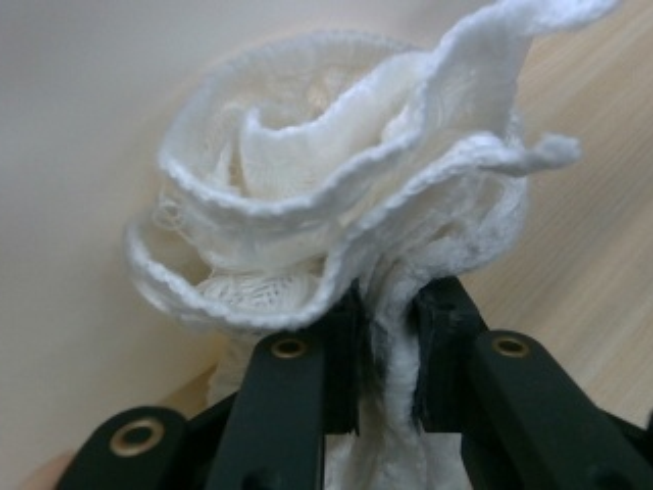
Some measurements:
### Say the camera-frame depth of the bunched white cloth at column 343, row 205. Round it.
0.09 m

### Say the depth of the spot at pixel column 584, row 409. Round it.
0.05 m

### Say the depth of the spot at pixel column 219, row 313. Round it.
0.09 m

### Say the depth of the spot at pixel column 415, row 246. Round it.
0.09 m

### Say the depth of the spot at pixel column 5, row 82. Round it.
0.27 m

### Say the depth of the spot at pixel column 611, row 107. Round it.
0.21 m

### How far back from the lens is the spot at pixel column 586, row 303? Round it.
0.16 m

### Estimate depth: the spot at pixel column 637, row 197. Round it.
0.18 m

